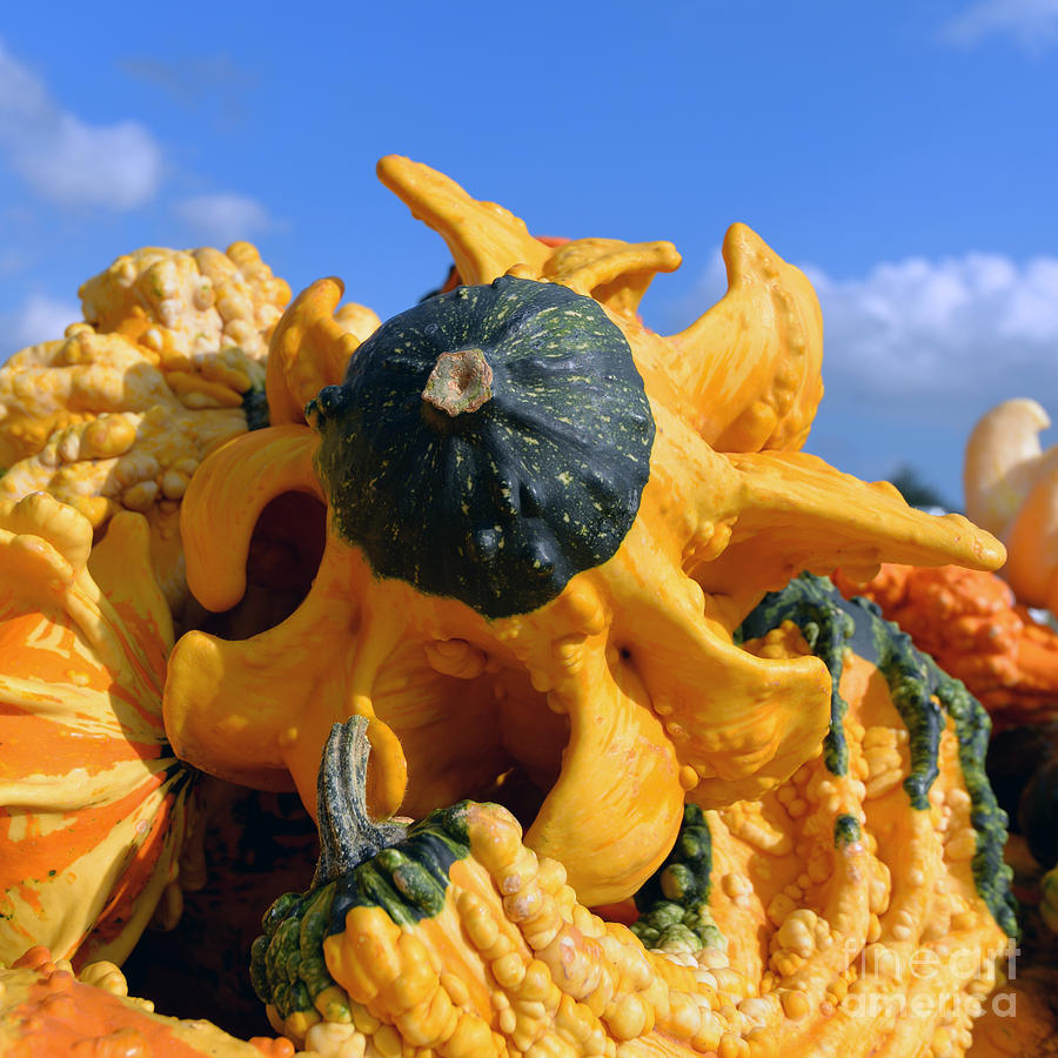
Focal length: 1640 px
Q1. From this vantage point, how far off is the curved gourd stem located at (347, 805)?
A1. 29.7 cm

